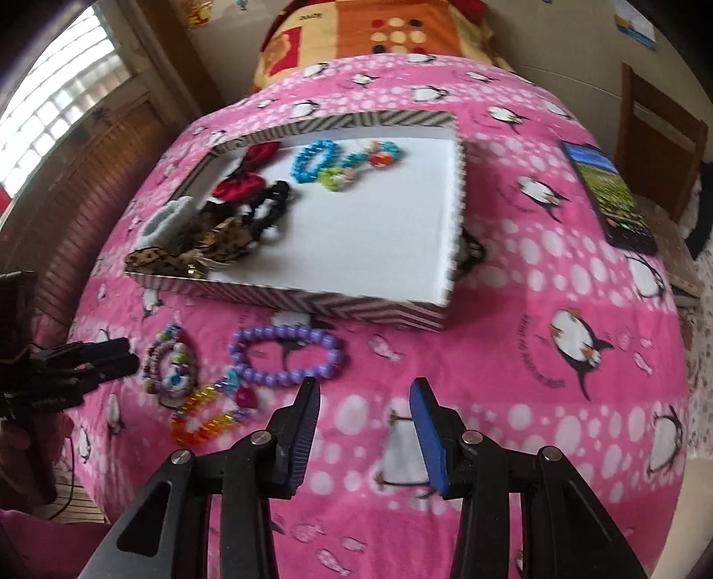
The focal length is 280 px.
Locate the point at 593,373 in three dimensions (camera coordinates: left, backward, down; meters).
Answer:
(-0.150, -0.126, 0.036)

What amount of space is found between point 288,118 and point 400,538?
0.51 metres

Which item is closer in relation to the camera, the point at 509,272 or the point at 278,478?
the point at 278,478

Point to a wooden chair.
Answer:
(659, 133)

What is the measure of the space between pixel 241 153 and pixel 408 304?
13.84 inches

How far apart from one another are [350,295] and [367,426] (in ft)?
0.24

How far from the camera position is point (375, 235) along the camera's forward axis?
0.20 m

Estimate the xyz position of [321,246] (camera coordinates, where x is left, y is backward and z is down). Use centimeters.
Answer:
(3.0, -21.0, -5.5)

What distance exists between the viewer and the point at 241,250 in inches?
8.33

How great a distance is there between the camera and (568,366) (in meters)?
0.13

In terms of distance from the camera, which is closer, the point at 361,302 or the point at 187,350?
the point at 361,302

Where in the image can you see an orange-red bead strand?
(205, 414)

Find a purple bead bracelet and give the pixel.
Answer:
[285,356]

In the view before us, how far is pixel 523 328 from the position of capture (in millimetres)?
151

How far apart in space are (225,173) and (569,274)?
1.350 feet

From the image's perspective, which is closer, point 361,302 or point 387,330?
point 361,302

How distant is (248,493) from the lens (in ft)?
0.18

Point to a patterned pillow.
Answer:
(374, 40)

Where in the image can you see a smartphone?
[608,196]

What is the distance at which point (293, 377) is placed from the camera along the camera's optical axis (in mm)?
166

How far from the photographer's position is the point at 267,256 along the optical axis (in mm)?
220

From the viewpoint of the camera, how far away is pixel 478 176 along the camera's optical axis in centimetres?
21.2

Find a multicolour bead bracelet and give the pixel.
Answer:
(171,364)
